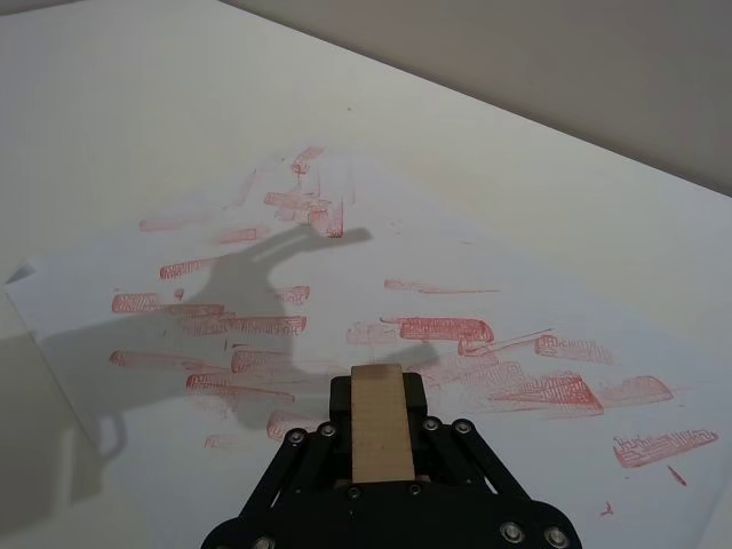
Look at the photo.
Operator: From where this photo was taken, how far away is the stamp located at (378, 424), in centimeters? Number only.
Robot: 14.0
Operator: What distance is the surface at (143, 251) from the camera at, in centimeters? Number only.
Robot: 24.9
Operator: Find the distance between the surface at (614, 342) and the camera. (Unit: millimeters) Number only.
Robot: 212
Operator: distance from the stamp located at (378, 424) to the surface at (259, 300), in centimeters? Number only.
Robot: 10.9
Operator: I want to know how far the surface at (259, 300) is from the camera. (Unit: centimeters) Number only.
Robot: 22.6
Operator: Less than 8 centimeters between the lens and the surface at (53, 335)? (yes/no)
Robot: no
